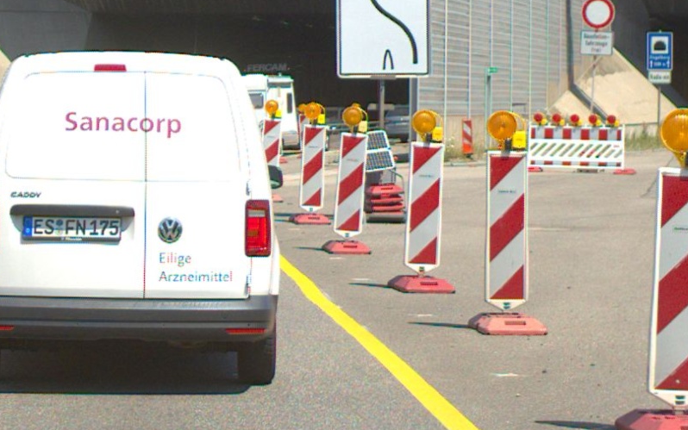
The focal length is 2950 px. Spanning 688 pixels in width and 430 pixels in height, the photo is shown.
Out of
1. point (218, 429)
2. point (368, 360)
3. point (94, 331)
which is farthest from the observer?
point (368, 360)

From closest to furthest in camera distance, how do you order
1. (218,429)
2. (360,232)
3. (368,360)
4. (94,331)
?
(218,429), (94,331), (368,360), (360,232)

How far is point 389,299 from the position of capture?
23.8m

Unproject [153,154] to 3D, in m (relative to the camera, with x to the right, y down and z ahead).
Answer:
(-0.99, -0.31, 15.33)

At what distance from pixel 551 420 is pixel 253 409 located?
60.2 inches

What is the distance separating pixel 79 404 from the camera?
15.1 meters

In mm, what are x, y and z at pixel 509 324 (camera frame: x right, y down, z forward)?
(1148, 749, 20490)

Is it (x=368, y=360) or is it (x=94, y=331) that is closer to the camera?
(x=94, y=331)

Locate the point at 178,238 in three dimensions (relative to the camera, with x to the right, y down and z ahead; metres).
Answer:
(-0.86, 0.12, 15.30)

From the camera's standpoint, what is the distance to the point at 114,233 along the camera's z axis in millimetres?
15304

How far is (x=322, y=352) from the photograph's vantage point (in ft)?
60.9

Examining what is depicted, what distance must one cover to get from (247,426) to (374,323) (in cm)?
662

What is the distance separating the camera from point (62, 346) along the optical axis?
52.1 feet

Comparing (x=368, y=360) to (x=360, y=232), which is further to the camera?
(x=360, y=232)

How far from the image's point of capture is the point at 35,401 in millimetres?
15203

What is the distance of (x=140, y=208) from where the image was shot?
15307mm

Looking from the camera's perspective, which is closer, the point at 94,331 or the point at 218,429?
the point at 218,429

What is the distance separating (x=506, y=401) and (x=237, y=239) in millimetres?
1678

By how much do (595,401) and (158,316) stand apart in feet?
7.82

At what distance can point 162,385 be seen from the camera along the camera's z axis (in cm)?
1621

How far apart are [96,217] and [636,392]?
3.25 meters

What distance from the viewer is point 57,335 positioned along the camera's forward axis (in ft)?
50.1

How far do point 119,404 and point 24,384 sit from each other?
1.13 meters
